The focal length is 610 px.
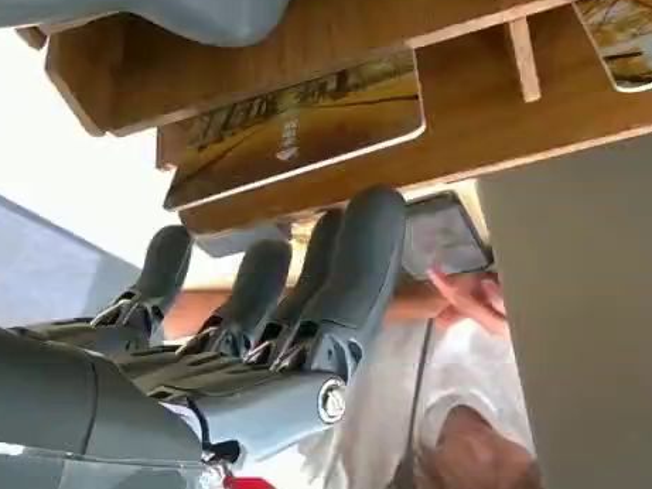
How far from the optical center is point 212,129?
135mm

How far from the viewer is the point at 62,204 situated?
1.352 ft

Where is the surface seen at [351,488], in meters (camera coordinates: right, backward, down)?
(0.022, -0.564, 0.223)

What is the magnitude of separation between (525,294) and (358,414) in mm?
339

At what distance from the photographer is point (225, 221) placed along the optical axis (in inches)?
6.08

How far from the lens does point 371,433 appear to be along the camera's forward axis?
1.918ft

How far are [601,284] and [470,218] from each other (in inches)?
8.08

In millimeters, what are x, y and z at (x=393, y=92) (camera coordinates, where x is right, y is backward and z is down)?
(13, -118, -29)

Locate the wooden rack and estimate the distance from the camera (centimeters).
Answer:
(482,122), 14.5 centimeters

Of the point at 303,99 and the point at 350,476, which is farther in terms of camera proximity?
the point at 350,476

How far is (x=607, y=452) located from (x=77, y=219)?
1.179 ft

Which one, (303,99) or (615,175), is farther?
(615,175)

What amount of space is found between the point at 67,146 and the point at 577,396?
301 millimetres

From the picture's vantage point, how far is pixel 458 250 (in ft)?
1.752

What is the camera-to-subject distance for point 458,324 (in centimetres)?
61.8

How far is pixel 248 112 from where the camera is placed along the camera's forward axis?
0.135 m

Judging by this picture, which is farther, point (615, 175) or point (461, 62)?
point (615, 175)

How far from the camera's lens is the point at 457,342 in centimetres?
61.4
